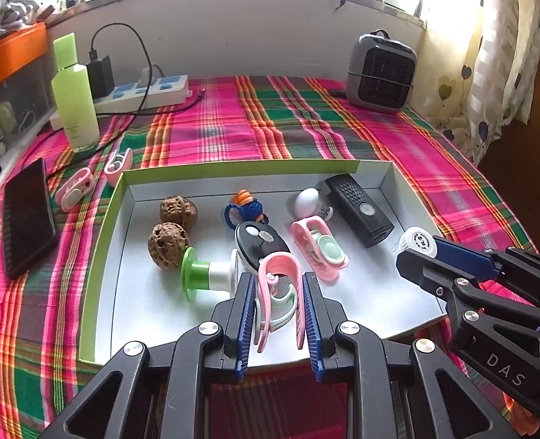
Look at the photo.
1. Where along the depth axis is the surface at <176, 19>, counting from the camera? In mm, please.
365 mm
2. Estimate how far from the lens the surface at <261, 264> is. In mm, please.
119 mm
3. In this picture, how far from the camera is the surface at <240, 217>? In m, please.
0.184 m
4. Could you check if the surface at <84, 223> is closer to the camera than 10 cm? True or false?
false
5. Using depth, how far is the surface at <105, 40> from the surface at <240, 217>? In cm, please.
52.5 cm
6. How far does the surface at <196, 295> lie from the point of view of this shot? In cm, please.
15.3 cm
